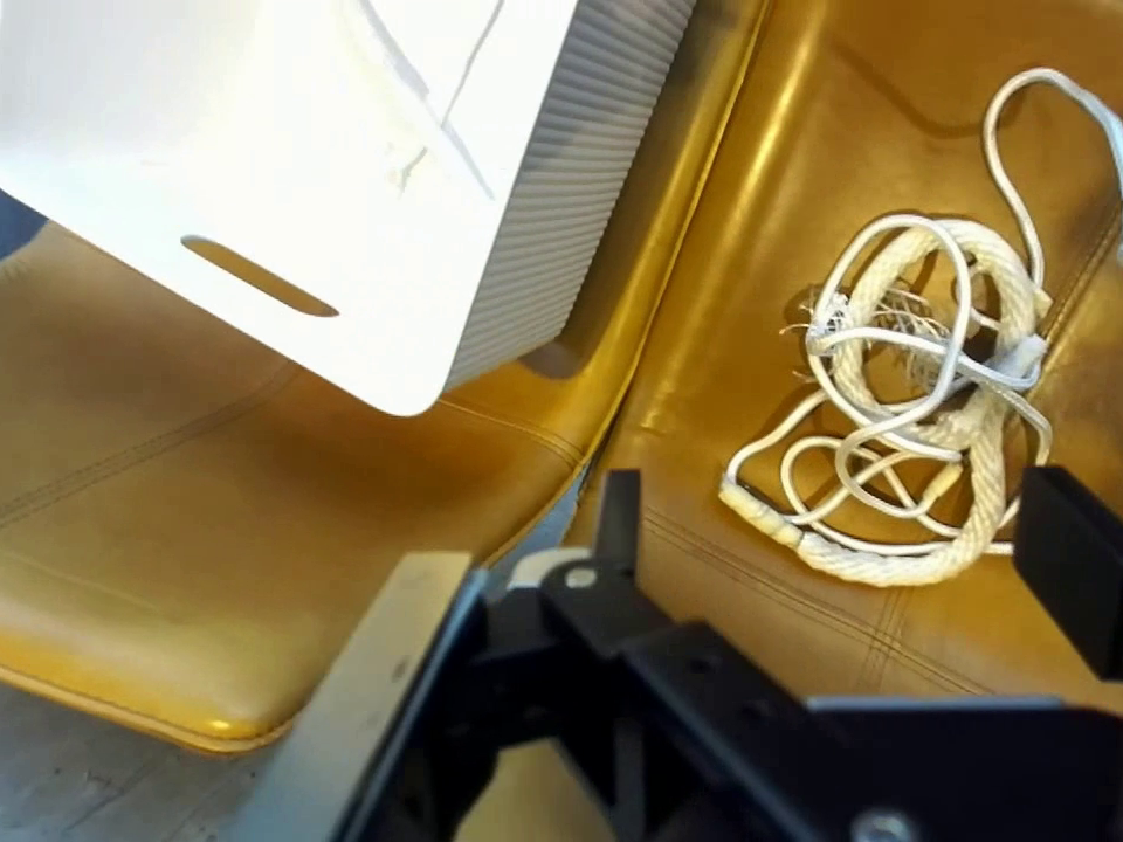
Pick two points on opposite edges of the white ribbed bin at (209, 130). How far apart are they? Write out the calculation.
Physical size ≈ 30.2 cm
Edges: (32, 206), (612, 206)
Size in the image = 612 - 32 = 580 px
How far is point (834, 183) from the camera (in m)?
0.496
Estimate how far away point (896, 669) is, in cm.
53.6
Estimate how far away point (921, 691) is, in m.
0.531
